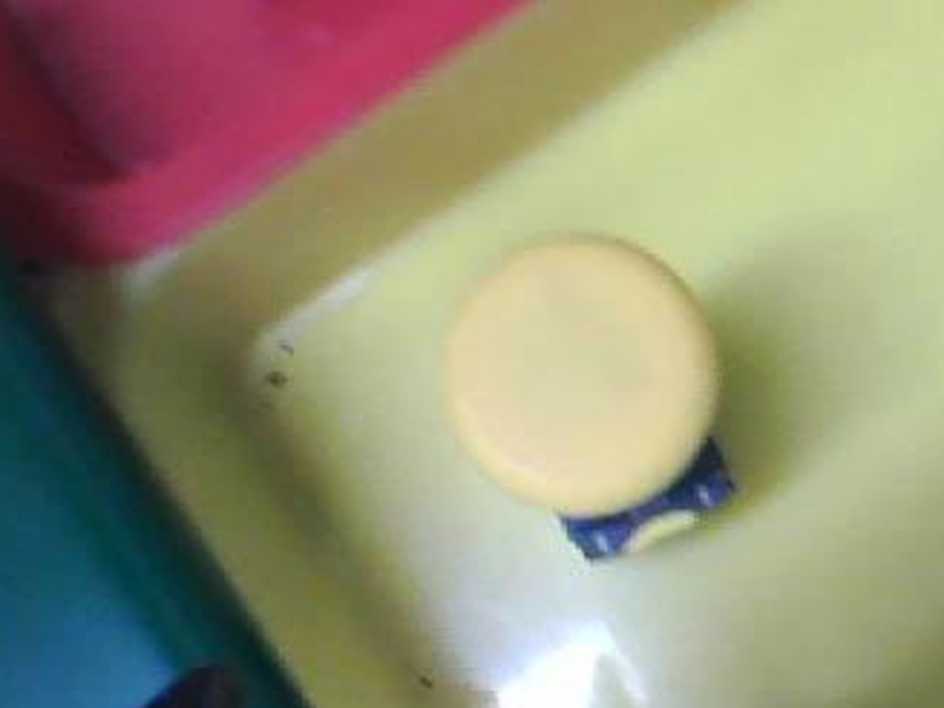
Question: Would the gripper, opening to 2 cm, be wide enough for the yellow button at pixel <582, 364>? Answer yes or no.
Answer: No.

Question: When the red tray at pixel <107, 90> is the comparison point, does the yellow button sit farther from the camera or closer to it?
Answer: closer

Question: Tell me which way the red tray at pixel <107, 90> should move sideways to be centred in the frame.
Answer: right

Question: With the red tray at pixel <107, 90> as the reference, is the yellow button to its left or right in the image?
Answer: right

